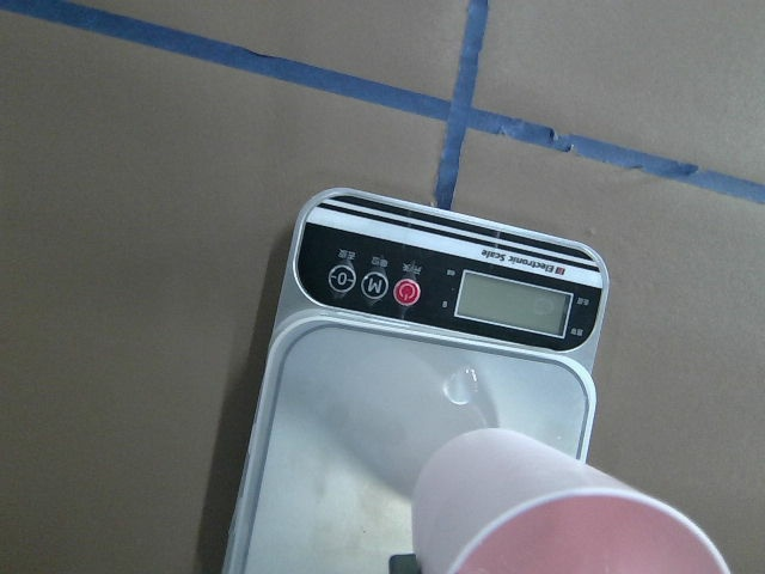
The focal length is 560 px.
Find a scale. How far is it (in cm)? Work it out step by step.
Pixel: (432, 325)
Opposite edges: (264, 376), (587, 444)
Size in the image = sqrt((587 - 264)^2 + (444 - 376)^2) = 330 px
Physical size ≈ 14.7 cm
Depth = focal length * physical size / size in the image = 560 * 14.7 / 330 = 24.9 cm
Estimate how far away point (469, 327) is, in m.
0.25
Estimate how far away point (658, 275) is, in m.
0.28
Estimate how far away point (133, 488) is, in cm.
24.5
